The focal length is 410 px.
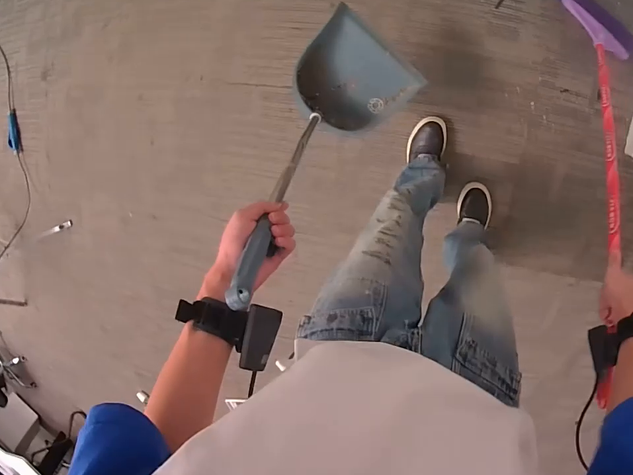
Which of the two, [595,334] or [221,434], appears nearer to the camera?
[221,434]

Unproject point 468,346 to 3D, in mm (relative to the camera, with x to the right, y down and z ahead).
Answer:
(196, 145, 494)

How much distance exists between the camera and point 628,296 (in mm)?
439

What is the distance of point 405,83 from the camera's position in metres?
0.884

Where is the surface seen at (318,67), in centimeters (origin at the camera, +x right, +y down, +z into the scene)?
(-0.9, -39.7, 90.4)

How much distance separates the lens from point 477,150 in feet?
3.759

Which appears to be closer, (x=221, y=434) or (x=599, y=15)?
(x=221, y=434)

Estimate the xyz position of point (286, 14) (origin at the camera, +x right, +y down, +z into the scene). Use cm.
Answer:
(-12.4, -67.0, 111.0)

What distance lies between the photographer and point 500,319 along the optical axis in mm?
584

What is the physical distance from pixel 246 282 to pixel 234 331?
0.221 feet

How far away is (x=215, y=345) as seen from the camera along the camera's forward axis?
0.399m

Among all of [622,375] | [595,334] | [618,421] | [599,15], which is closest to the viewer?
[618,421]

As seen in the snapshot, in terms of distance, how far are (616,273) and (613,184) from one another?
195 mm

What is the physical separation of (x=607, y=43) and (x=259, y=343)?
43.81 inches

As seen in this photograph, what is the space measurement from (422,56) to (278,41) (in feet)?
1.447

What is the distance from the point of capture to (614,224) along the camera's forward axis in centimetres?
54.0

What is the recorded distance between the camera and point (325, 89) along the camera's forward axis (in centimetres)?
93.6

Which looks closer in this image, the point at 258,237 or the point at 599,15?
the point at 258,237

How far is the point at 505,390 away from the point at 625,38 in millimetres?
1118

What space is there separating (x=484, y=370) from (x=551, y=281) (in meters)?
0.995

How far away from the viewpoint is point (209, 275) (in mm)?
428

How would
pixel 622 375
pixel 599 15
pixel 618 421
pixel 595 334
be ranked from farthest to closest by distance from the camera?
1. pixel 599 15
2. pixel 595 334
3. pixel 622 375
4. pixel 618 421

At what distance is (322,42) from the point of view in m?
0.856
